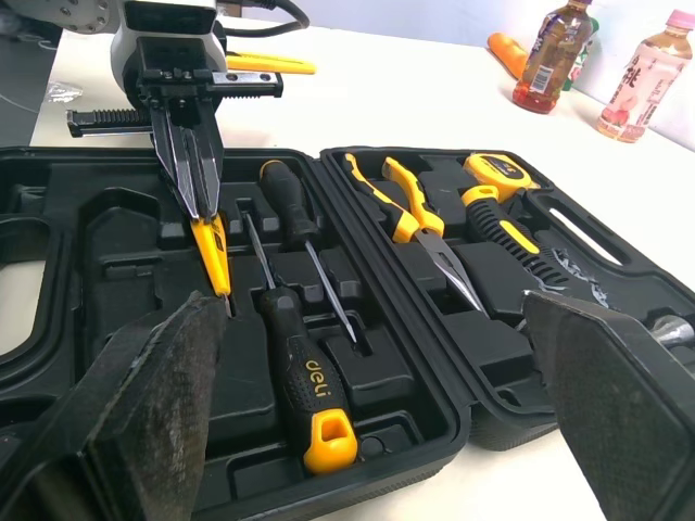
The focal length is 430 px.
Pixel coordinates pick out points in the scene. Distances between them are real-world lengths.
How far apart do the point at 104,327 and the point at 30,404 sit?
0.144 ft

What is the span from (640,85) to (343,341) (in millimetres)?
579

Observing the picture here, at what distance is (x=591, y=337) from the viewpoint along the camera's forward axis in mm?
74

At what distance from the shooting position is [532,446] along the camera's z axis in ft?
0.61

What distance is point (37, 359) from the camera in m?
0.15

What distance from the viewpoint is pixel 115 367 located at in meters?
0.06

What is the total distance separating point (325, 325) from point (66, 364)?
10.6 cm

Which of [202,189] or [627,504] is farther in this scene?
[202,189]

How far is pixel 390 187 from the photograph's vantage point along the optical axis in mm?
301

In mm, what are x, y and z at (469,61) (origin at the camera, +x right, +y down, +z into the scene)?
(214, -352, 749)

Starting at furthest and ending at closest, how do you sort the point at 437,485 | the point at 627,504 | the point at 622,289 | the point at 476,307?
the point at 622,289 → the point at 476,307 → the point at 437,485 → the point at 627,504

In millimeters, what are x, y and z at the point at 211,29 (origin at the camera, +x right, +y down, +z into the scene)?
(-80, -136, 250)

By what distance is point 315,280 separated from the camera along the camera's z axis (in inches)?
8.57

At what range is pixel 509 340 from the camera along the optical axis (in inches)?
7.94

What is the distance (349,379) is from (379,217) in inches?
4.57

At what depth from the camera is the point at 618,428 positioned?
0.07 m

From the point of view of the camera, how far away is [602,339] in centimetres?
7.1

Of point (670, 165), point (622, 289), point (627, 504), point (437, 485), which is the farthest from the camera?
point (670, 165)

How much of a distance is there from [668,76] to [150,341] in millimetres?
677

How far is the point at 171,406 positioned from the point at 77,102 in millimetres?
387

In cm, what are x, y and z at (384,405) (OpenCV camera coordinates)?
(1.5, 5.9, 17.6)

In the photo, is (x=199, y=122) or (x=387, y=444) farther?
(x=199, y=122)
